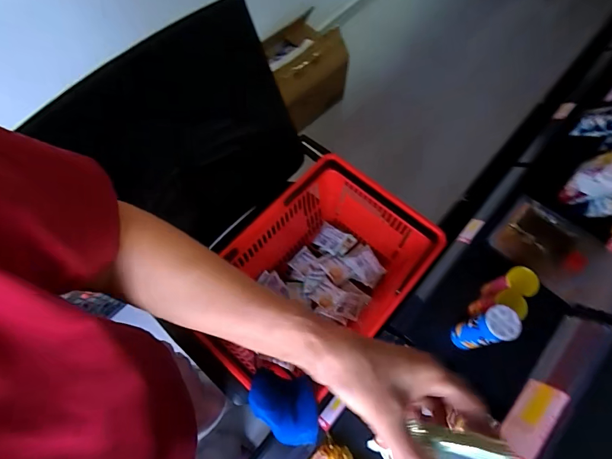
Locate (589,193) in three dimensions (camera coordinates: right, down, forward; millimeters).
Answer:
(779, -100, 1009)

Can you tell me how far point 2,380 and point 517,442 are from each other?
1.385 feet

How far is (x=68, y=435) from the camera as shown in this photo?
9.86 inches

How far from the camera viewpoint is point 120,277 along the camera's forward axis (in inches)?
12.80

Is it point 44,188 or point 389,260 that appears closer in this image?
point 44,188

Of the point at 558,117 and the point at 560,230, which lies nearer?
the point at 560,230

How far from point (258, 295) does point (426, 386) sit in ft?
0.477

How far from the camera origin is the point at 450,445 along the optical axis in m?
0.256

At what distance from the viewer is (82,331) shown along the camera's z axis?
25.9 centimetres

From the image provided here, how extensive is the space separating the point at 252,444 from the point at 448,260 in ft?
2.773

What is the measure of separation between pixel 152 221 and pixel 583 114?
1.345 m

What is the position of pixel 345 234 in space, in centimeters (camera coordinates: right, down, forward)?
(10.4, 1.3, 97.0)

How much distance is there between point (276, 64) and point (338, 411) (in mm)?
1226

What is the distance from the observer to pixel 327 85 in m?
1.486

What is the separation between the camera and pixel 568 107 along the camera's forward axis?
1225 millimetres

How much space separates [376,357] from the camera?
0.878 feet

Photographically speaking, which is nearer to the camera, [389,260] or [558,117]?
[389,260]

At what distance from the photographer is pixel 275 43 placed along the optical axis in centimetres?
153.5

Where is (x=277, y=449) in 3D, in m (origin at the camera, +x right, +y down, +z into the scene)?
(-0.087, 0.680, 1.133)

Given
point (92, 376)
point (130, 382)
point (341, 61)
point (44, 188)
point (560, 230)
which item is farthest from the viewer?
point (341, 61)

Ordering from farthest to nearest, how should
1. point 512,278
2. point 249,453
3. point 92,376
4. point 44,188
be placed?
1. point 249,453
2. point 512,278
3. point 92,376
4. point 44,188

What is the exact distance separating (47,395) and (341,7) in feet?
7.906

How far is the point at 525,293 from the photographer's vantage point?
829 mm
